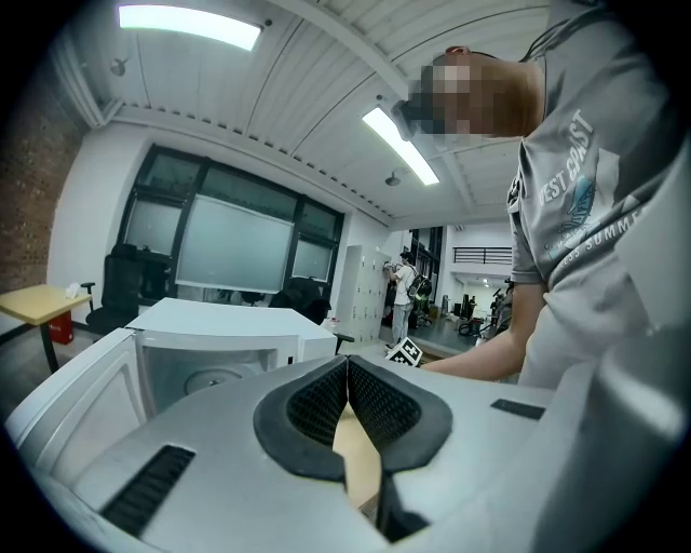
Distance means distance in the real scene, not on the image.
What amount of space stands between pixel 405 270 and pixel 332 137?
7.613 feet

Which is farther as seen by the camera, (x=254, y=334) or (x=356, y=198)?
(x=356, y=198)

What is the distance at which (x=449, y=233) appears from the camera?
15.993 feet

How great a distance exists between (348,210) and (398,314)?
229.1 centimetres

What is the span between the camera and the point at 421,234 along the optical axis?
4.87 meters

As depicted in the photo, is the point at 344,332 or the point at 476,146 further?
the point at 344,332

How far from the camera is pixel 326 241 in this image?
3256 mm

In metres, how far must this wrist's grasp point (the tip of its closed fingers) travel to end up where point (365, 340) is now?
3.21

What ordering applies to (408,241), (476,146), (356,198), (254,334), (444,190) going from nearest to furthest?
(254,334), (476,146), (444,190), (356,198), (408,241)

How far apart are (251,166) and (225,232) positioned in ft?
3.58

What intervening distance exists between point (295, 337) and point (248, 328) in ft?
0.38

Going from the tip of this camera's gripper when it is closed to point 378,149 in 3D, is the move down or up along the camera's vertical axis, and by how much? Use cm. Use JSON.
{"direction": "up", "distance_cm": 173.9}

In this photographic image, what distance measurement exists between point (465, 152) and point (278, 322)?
8.440 feet

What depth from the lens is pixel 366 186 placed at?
110.69 inches

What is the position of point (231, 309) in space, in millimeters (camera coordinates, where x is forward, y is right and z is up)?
(459, -372, -110)

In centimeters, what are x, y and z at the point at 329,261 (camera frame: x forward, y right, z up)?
(337.1, -35.7, 28.0)

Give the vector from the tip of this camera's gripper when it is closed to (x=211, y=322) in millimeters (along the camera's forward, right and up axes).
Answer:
(209, -334, -60)

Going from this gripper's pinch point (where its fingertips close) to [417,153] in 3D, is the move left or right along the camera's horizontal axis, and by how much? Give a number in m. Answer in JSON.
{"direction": "right", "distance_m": 0.714}

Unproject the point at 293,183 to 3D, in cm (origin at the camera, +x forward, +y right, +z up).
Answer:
(247.3, -90.9, 156.0)

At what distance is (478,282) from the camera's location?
4.75 metres

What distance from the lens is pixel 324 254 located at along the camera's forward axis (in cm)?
328.7

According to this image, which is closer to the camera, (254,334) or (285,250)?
(254,334)

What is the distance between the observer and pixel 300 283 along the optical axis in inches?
52.64

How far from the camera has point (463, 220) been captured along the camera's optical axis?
2.70m

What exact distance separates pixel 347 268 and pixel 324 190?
1.47m

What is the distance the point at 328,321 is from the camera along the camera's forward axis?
292.6 cm

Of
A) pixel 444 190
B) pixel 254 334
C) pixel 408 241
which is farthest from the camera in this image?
pixel 408 241
